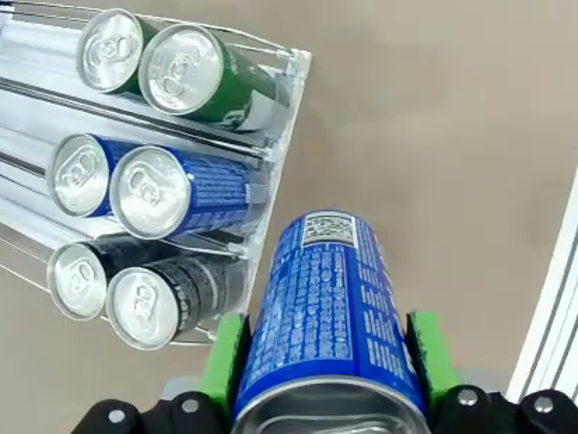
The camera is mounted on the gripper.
1. Say the depth of the dispenser at (x=7, y=109). I need it in cm. Round it. Number only.
48
2. Quick one: the spot at pixel (x=121, y=356) or the blue-and-white beverage can at (x=328, y=325), which is farther out from the camera?
spot at pixel (x=121, y=356)
3. How far away from the viewer does the spot at pixel (x=444, y=119) sit (cm)? Round it. Number only.
37
4. Does the spot at pixel (x=353, y=364) lie farther from the camera than the spot at pixel (x=484, y=95)?
nope
